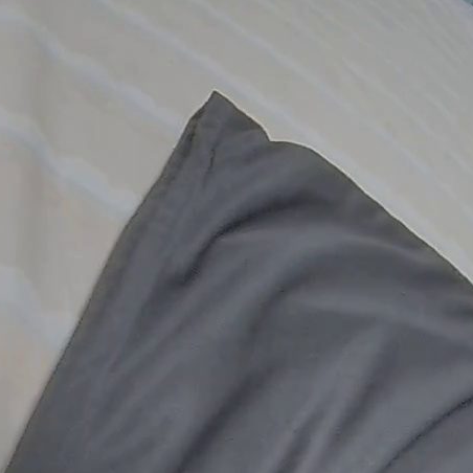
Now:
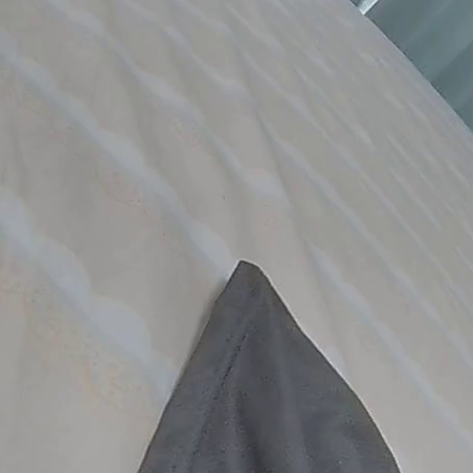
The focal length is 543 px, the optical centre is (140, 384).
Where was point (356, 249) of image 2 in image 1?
out of view
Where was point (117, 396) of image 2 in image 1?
[22, 47]
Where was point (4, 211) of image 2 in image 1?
out of view
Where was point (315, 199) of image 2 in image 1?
out of view
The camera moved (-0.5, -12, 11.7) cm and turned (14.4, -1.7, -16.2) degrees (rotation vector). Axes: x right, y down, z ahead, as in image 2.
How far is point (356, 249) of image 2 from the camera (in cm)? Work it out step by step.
Match in image 1: out of view, so can't triangulate
Depth by eye ≈ 31.6 cm
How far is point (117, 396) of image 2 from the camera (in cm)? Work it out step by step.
Match in image 1: (22, 47)
Lens distortion: too large to triangulate
Depth by eye ≈ 17.2 cm
